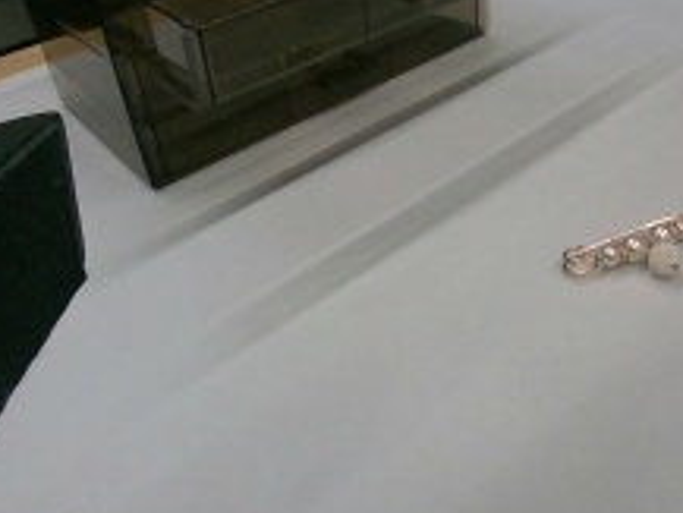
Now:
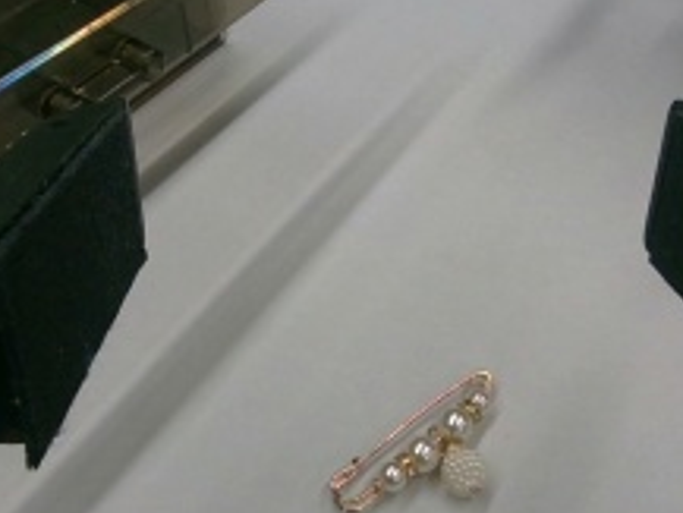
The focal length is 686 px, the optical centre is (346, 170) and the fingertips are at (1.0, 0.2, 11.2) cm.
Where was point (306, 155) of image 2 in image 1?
[547, 97]
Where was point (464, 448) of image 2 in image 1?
[668, 249]
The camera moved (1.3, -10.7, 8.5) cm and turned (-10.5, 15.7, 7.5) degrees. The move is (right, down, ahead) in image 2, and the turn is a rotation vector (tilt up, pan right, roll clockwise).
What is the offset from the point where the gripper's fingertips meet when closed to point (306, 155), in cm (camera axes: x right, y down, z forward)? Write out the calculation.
Match in image 1: (547, 97)
Lens distortion: small
Corrected for the turn = (547, 97) rotated by (10.5, -15.7, -7.5) degrees = (338, -43)
Shift in y = -43 - 155 = -198 px
Pixels from centre = -43 - 170 = -213 px
Depth = (focal length * move down - pixels from centre * move ahead) / shift = (686 * (-10.7) - (-213) * 8.5) / (-198) = (-7340.2 - (-1810.5)) / (-198) = -5529.7 / (-198) = 27.9 cm
Right of the camera = (x - centre x) * depth / focal length = (306 - 346) * 27.9 / 686 = -1.6 cm
Down from the camera = (y - centre y) * depth / focal length = (155 - 170) * 27.9 / 686 = -0.6 cm
From the fingertips = (right, down, depth) - fingertips = (-1.6, -0.6, 27.9) - (1.0, 0.2, 11.2) = (-2.6, -0.8, 16.7) cm
Between the fingers? no
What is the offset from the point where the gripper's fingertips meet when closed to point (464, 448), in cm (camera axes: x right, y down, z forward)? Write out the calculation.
Match in image 1: (668, 249)
Lens distortion: small
Corrected for the turn = (668, 249) rotated by (10.5, -15.7, -7.5) degrees = (459, 94)
Shift in y = 94 - 448 = -354 px
Pixels from centre = 94 - 170 = -76 px
Depth = (focal length * move down - pixels from centre * move ahead) / shift = (686 * (-10.7) - (-76) * 8.5) / (-354) = (-7340.2 - (-646)) / (-354) = -6694.2 / (-354) = 18.9 cm
Right of the camera = (x - centre x) * depth / focal length = (464 - 346) * 18.9 / 686 = 3.3 cm
Down from the camera = (y - centre y) * depth / focal length = (448 - 170) * 18.9 / 686 = 7.7 cm
From the fingertips = (right, down, depth) - fingertips = (3.3, 7.7, 18.9) - (1.0, 0.2, 11.2) = (2.3, 7.5, 7.7) cm
Between the fingers? no
